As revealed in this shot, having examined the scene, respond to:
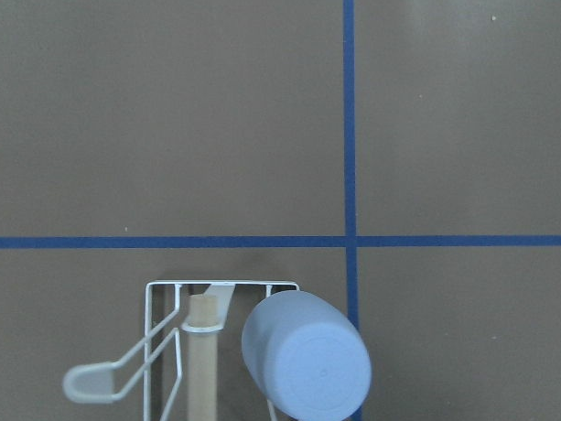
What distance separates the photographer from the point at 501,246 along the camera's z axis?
0.393m

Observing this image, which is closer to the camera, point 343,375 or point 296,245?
point 343,375

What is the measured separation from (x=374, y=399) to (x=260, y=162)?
0.238 m

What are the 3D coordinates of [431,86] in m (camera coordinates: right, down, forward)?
(0.141, -0.116, 0.398)

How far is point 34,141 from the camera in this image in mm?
383

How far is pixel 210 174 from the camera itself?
0.387 metres

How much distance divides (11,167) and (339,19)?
1.076ft

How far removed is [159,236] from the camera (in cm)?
38.2

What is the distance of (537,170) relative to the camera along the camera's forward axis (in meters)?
0.397

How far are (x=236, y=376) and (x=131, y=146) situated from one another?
0.745 ft

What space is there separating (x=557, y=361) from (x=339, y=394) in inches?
11.21

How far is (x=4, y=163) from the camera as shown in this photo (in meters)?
0.381

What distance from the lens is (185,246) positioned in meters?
0.382

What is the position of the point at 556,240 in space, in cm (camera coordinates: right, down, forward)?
(25.8, 2.8, 39.5)

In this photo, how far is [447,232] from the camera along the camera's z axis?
1.285 feet

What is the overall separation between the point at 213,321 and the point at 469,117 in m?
0.316

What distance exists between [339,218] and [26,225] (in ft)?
0.922

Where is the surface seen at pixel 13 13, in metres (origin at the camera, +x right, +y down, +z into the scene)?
(-0.245, -0.181, 0.388)

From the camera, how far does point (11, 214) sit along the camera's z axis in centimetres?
37.9

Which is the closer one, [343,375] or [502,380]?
[343,375]
